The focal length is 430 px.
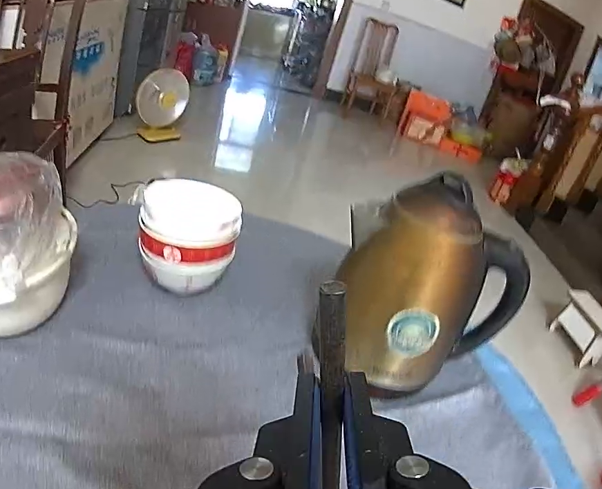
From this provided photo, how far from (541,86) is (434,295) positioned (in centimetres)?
515.1

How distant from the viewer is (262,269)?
0.572 m

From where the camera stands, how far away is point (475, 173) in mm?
3613

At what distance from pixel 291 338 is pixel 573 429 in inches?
54.41

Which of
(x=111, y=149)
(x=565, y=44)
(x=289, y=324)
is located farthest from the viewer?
(x=565, y=44)

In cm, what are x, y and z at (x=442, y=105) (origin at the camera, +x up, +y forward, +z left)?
(139.1, 387.0, -137.5)

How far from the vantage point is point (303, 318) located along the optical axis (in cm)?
50.8

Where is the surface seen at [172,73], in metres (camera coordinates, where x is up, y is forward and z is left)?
(1.005, 2.267, 0.756)

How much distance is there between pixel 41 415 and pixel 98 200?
1.600 m

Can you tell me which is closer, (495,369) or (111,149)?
(495,369)

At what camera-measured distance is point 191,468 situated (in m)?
0.309

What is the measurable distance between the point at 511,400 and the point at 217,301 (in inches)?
15.20

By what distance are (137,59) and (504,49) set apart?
12.460 feet

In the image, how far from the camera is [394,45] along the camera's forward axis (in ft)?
13.424

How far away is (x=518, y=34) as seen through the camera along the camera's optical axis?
12.913 ft

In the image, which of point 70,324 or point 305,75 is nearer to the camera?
point 70,324

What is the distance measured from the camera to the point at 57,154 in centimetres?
129.1

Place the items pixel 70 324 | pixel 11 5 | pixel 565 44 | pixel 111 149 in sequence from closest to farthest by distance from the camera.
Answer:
pixel 70 324 < pixel 11 5 < pixel 111 149 < pixel 565 44

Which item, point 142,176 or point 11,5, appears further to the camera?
point 142,176

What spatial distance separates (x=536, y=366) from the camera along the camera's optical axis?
149.4cm

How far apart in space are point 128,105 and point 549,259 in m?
2.934

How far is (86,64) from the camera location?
1719mm

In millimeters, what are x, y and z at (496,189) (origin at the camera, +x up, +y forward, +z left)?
(455, 3067, -1526)
